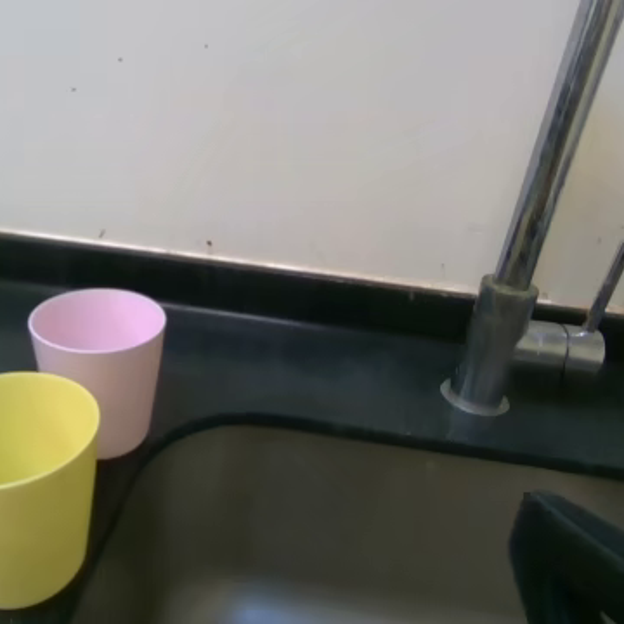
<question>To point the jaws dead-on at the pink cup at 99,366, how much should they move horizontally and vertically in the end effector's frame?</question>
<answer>Left by 7.9 cm; down by 9.0 cm.</answer>
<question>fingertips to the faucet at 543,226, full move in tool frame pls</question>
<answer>Right by 18.0 cm; down by 4.2 cm; forward by 26.5 cm.</answer>
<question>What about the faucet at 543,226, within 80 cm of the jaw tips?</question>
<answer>Yes.</answer>
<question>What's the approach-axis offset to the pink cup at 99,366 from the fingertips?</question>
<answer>Approximately 17.5 cm.</answer>
